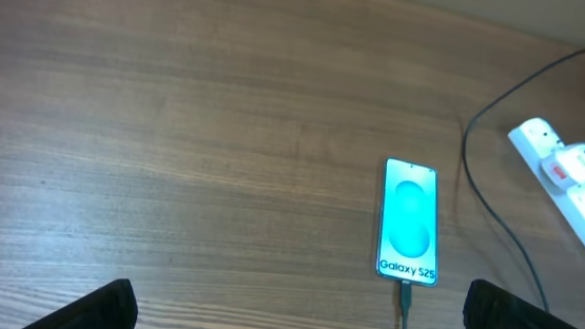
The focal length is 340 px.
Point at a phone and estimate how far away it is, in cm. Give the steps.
Location: (407, 216)
Edge pixels: (406, 279), (413, 163)
Span in the image = √((413 - 406)² + (279 - 163)²) = 116 px
True span ≈ 14.3 cm
Depth = focal length × true span / span in the image = 340 × 14.3 / 116 = 41.9 cm
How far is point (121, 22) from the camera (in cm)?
43.2
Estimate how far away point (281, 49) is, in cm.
47.3
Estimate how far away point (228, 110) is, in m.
0.414
